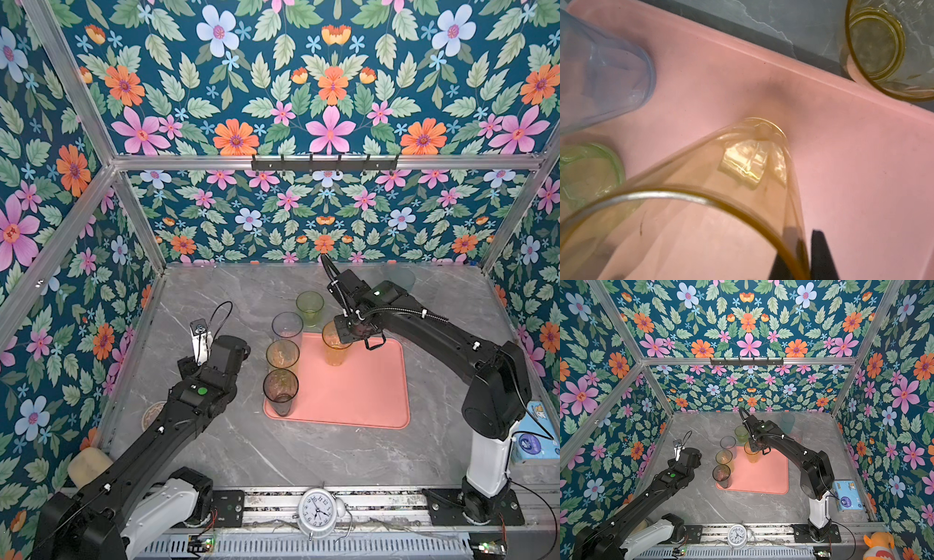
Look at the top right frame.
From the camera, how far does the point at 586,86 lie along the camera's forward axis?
0.16 m

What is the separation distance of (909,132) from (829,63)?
0.319 feet

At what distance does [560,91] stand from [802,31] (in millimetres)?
168

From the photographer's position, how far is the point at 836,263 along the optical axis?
0.796 feet

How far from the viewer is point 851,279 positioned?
24.3 cm

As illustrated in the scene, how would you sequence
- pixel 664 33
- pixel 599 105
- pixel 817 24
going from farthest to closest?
pixel 664 33
pixel 817 24
pixel 599 105

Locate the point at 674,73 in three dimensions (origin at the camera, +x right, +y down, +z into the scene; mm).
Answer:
(-62, -57, 232)

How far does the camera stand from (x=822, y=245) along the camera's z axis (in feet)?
0.28

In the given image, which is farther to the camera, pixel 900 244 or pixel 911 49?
pixel 900 244

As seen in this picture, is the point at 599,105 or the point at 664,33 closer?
the point at 599,105

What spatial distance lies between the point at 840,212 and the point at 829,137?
68 mm

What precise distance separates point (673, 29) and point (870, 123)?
192 millimetres

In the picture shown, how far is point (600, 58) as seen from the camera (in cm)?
16.7

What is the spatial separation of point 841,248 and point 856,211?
1.45 inches

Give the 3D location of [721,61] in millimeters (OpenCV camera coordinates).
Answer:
(-21, -66, 222)

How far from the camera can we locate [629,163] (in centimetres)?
25.5

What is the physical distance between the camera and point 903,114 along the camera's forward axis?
0.20 metres

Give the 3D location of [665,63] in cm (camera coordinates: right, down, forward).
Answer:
(-6.9, -6.5, 23.2)

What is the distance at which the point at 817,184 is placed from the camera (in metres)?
0.23

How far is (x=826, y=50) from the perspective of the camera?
20.8 cm

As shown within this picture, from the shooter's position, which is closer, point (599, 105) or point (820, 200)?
point (599, 105)

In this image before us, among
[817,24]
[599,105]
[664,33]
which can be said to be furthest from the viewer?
[664,33]
